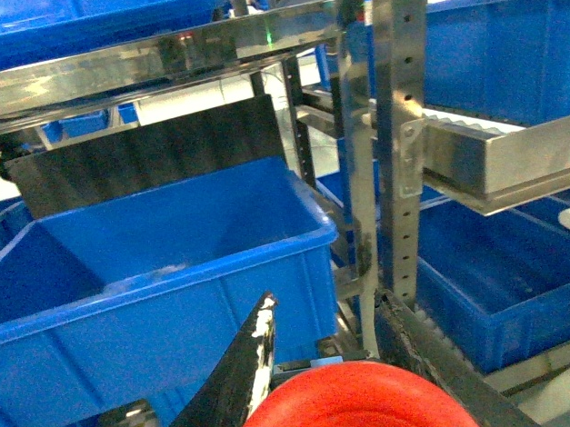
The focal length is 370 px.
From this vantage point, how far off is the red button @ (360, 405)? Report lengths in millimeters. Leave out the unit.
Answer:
67
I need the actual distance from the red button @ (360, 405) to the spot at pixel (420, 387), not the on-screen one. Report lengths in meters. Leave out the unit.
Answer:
0.013
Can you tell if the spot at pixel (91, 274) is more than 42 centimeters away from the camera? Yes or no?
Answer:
Yes.
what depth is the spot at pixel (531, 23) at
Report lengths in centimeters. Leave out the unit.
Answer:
42.6
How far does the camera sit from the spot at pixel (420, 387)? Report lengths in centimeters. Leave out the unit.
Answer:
6.9
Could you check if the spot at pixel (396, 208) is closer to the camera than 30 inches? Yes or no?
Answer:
Yes.
